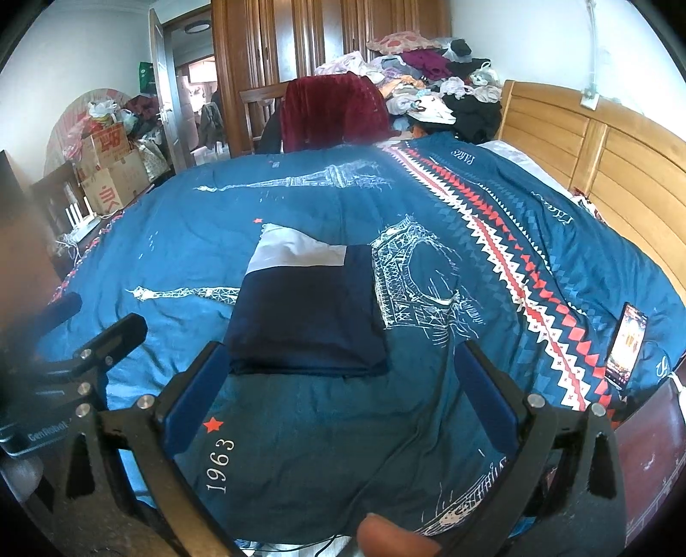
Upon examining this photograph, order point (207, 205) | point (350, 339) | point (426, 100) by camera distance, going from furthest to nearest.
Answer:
point (426, 100) → point (207, 205) → point (350, 339)

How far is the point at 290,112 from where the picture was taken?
1388 mm

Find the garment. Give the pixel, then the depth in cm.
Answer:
(307, 319), 43.1 cm

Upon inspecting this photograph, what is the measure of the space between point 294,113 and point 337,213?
3.632 feet

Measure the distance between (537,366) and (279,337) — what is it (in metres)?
0.417

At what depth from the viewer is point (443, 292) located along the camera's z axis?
0.471 m

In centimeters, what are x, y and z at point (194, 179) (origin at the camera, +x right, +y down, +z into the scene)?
(-65.8, -44.7, 102.2)

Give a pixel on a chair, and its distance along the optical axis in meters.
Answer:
(266, 93), 1.567 meters

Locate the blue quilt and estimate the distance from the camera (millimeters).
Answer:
(300,450), 290 millimeters

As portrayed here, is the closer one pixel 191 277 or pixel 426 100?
pixel 191 277

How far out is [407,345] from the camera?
41.0cm

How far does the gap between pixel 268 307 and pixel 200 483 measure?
12.14 inches

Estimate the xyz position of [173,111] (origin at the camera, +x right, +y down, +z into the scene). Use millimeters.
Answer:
(-1481, -1489, 1679)

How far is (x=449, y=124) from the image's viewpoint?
116.0 cm

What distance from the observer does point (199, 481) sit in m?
0.236

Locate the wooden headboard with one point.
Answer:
(600, 146)

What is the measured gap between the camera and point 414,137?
4.481 ft

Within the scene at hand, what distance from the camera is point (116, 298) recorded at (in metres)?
0.486

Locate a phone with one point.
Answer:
[626,343]

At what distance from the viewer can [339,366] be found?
38.0 cm

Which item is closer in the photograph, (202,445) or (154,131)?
(202,445)

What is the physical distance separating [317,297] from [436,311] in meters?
0.211
